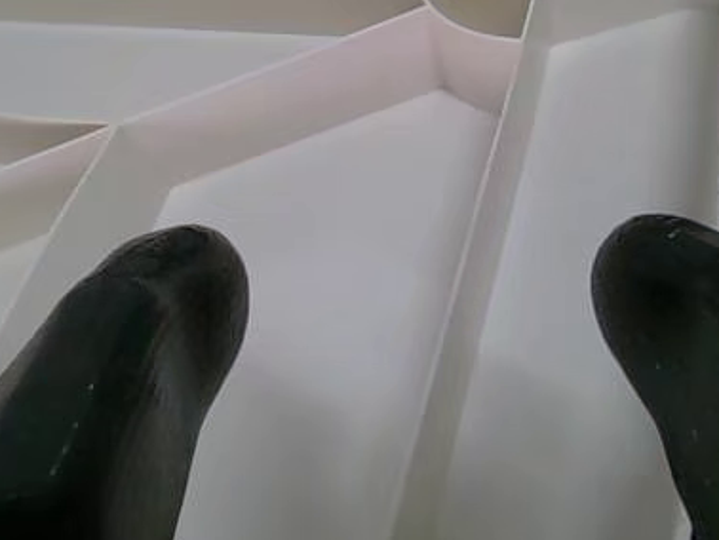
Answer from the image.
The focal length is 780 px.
<question>How far is the surface at (x=680, y=354) from where the picture was taken in centimeters? Roughly is fine.</question>
<answer>8</answer>
<question>Is the surface at (x=567, y=59) at less than 8 centimetres from the camera? (yes/no)</question>
<answer>No.</answer>
<question>Is the surface at (x=124, y=447) more than 3 centimetres from where the picture was taken? (yes/no)</question>
<answer>Yes.</answer>
<question>32 centimetres — is the surface at (x=198, y=52) closer than that to the camera? (yes/no)</question>
<answer>Yes.</answer>
<question>distance from camera to the surface at (x=58, y=377) in centimeters? Roughly is fine.</question>
<answer>6</answer>
<question>The surface at (x=503, y=82) further away than the surface at (x=337, y=33)? (yes/no)</question>
<answer>No.</answer>
<question>how far away is the surface at (x=680, y=354) from the surface at (x=58, y=377)
Use centimeters. Roughly is fine.</question>
<answer>6</answer>
<question>Any idea how far the surface at (x=124, y=447) is from the surface at (x=198, y=52) in centimeters? Roughly is fine.</question>
<answer>19</answer>
